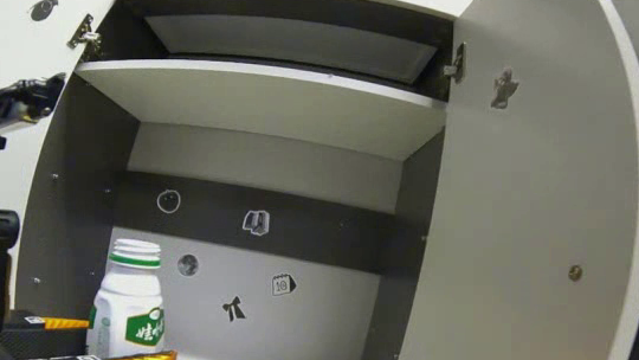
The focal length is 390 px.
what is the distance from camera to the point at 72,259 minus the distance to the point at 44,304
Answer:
8.0 cm
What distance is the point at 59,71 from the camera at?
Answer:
36.3 cm
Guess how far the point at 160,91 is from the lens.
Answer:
50.0 cm
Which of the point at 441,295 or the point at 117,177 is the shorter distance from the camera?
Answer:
The point at 441,295
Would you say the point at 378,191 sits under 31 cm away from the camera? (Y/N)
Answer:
N
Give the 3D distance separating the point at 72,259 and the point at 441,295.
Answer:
50.1 cm
